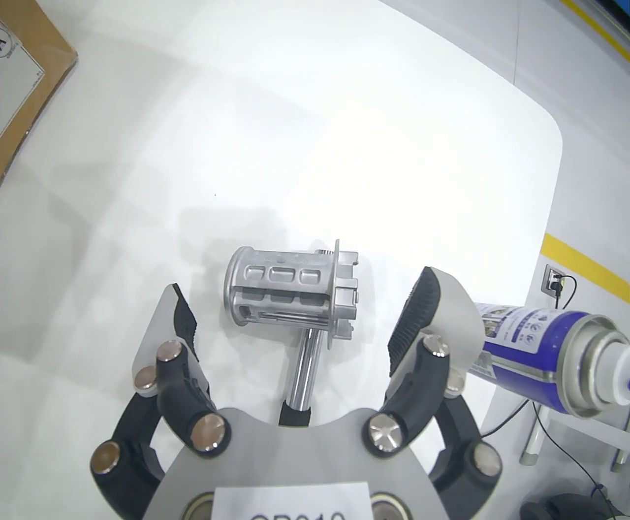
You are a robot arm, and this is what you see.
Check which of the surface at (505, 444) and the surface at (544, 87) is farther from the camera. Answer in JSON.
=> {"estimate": "surface at (544, 87)"}
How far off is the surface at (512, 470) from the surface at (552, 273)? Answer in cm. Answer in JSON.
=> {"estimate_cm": 80.9}
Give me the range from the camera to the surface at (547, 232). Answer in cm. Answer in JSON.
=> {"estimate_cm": 95.9}
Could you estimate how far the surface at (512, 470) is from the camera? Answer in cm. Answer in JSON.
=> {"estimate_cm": 84.1}
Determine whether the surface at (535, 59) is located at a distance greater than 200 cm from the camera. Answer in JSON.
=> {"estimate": false}
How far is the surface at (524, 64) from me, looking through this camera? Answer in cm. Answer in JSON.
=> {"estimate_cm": 102.2}
